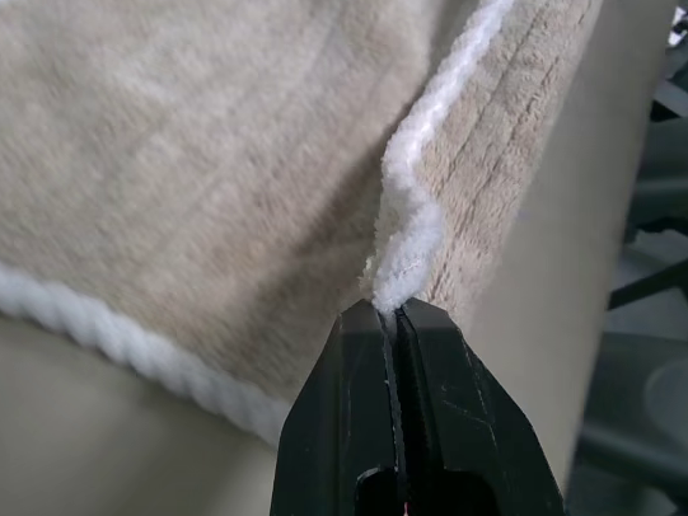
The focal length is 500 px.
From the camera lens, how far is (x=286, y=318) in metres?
0.128

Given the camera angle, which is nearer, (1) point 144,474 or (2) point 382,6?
(1) point 144,474

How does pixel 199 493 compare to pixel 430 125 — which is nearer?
pixel 199 493

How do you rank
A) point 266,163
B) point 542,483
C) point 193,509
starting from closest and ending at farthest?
point 542,483, point 193,509, point 266,163

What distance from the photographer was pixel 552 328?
155mm

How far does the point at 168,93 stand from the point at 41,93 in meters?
0.037

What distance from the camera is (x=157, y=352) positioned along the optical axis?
12.0 centimetres

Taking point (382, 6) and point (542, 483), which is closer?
point (542, 483)

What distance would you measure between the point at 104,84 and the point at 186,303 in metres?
0.077

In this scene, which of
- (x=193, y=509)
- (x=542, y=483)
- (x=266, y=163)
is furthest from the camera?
(x=266, y=163)

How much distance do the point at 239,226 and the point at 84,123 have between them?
56 millimetres

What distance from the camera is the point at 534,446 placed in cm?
6.1

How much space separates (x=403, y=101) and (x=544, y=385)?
9.9 cm

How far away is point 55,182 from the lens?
13.4cm

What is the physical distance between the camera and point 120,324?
0.396ft

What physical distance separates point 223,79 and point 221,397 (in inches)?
3.80

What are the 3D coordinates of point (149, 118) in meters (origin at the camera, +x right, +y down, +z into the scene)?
(-0.056, -0.040, 0.145)

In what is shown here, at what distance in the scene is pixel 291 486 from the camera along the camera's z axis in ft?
0.191

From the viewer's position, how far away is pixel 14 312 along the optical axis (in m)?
0.120

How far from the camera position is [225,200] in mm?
138

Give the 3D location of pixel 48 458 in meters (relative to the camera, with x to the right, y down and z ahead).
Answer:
(-0.067, 0.046, 0.111)

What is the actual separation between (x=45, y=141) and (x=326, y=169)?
0.080 m

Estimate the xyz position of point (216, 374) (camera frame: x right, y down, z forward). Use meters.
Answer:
(-0.030, 0.028, 0.120)
